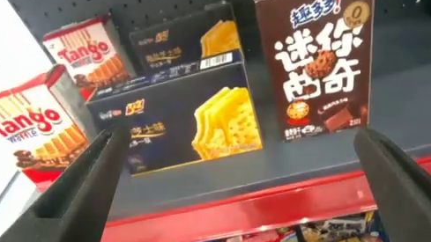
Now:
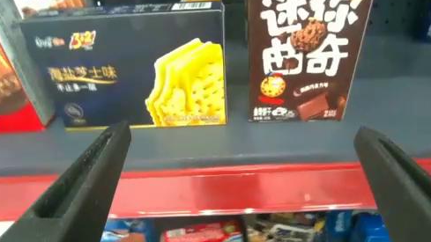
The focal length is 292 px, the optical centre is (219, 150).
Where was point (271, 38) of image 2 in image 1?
[288, 73]
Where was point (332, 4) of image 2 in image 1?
[337, 35]
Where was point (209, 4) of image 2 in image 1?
[230, 56]
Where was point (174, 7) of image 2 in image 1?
[201, 65]
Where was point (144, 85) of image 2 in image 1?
[188, 132]
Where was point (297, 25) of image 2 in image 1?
[309, 58]
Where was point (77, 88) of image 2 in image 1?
[135, 143]
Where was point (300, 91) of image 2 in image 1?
[323, 109]
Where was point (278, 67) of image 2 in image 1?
[299, 94]
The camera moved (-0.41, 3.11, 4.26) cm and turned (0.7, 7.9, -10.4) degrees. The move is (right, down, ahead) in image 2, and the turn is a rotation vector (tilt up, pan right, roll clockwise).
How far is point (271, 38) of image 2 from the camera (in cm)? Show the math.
In image 1: (288, 73)
Lens distortion: small
Without the rotation = (288, 73) rotated by (-0.7, -7.9, 10.4) degrees = (259, 88)
Disparity in y = 88 - 38 = 50 px
Pixels from centre = 88 - 150 = -62 px
Depth = (focal length * move down - pixels from centre * move ahead) / disparity = (292 * 3.11 - (-62) * 4.26) / 50 = (908.12 - (-264.12)) / 50 = 1172.24 / 50 = 23.4 cm
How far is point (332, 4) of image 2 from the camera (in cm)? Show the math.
In image 1: (337, 35)
Lens distortion: small
Without the rotation = (337, 35) rotated by (-0.7, -7.9, 10.4) degrees = (309, 63)
Disparity in y = 63 - 4 = 59 px
Pixels from centre = 63 - 150 = -87 px
Depth = (focal length * move down - pixels from centre * move ahead) / disparity = (292 * 3.11 - (-87) * 4.26) / 59 = (908.12 - (-370.62)) / 59 = 1278.74 / 59 = 21.7 cm
